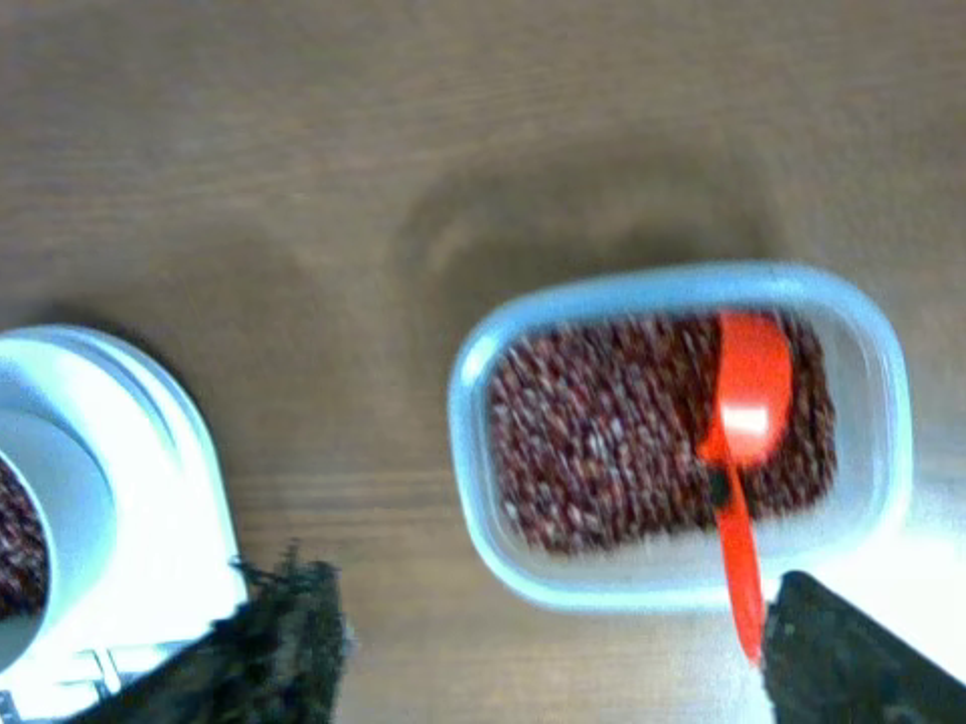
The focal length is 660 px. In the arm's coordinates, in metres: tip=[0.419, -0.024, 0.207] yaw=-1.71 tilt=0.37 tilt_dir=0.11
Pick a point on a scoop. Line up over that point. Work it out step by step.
Scoop: pixel (753, 385)
Going straight down, the gripper lands at: (604, 419)
Gap right in the image ~ 0.054 m
Gap up in the image ~ 0.017 m
Image right, in the arm's axes = (cos(yaw), sin(yaw)) = (cos(-1.71), sin(-1.71)) = (-0.139, -0.990)
Image up, in the arm's axes = (-sin(yaw), cos(yaw)) = (0.990, -0.139)
Move = gap right * image right + gap up * image up = 0.054 * (-0.139, -0.990) + 0.017 * (0.990, -0.139) = (0.009, -0.056) m
New position = tip + move = (0.419, -0.024) + (0.009, -0.056) = (0.428, -0.080) m
Distance to move = sqrt(0.009**2 + (-0.056)**2) = 0.057 m
Lined up before moving (within 0.02 m)? 0.057 >= 0.02, so no
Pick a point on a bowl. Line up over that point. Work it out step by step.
Bowl: pixel (659, 574)
Going straight down, the gripper lands at: (604, 419)
Gap right in the image ~ 0.022 m
Gap up in the image ~ -0.057 m
Image right, in the arm's axes = (cos(yaw), sin(yaw)) = (cos(-1.71), sin(-1.71)) = (-0.139, -0.990)
Image up, in the arm's axes = (-sin(yaw), cos(yaw)) = (0.990, -0.139)
Move = gap right * image right + gap up * image up = 0.022 * (-0.139, -0.990) + (-0.057) * (0.990, -0.139) = (-0.059, -0.014) m
New position = tip + move = (0.419, -0.024) + (-0.059, -0.014) = (0.360, -0.038) m
Distance to move = sqrt((-0.059)**2 + (-0.014)**2) = 0.061 m
Lined up before moving (within 0.02 m)? 0.061 >= 0.02, so no
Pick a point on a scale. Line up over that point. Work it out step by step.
Scale: pixel (69, 375)
Going straight down, the gripper lands at: (604, 419)
Gap right in the image ~ -0.242 m
Gap up in the image ~ 0.014 m
Image right, in the arm's axes = (cos(yaw), sin(yaw)) = (cos(-1.71), sin(-1.71)) = (-0.139, -0.990)
Image up, in the arm's axes = (-sin(yaw), cos(yaw)) = (0.990, -0.139)
Move = gap right * image right + gap up * image up = -0.242 * (-0.139, -0.990) + 0.014 * (0.990, -0.139) = (0.047, 0.238) m
New position = tip + move = (0.419, -0.024) + (0.047, 0.238) = (0.466, 0.214) m
Distance to move = sqrt(0.047**2 + 0.238**2) = 0.243 m
Lined up before moving (within 0.02 m)? 0.243 >= 0.02, so no
